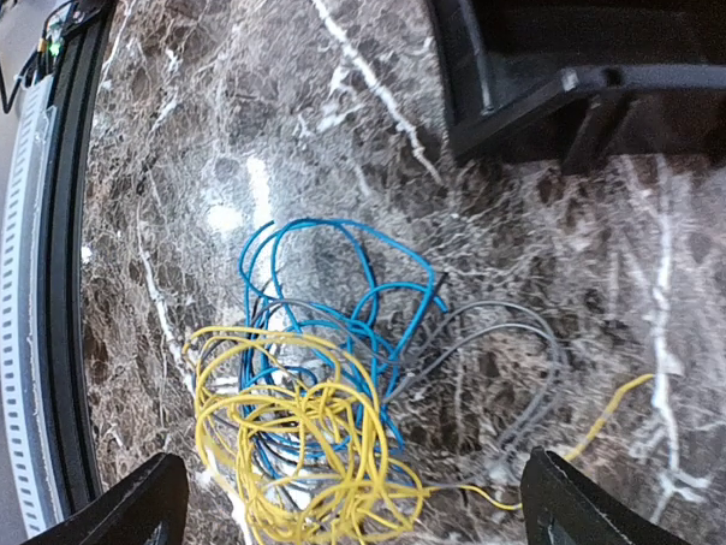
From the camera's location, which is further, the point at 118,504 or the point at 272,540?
the point at 272,540

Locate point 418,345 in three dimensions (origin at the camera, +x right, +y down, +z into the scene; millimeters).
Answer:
(25, 33, 182)

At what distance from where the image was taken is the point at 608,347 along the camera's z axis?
16.2 cm

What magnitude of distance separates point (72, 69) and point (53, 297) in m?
0.224

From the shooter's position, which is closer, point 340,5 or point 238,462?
point 238,462

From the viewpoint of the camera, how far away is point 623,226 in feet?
0.552

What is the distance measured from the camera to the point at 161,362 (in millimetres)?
212

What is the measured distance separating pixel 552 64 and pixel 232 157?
7.34 inches

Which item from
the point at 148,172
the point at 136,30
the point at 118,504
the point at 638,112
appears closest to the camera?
the point at 118,504

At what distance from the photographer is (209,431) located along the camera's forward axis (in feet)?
0.651

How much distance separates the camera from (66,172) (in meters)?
0.263

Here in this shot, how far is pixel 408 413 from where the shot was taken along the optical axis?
178 mm

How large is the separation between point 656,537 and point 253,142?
0.240 m

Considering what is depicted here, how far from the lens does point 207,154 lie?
0.749 feet

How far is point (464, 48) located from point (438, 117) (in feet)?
0.150

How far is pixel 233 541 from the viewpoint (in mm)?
185

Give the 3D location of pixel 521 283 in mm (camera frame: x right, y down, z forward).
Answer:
(71, 5, 176)
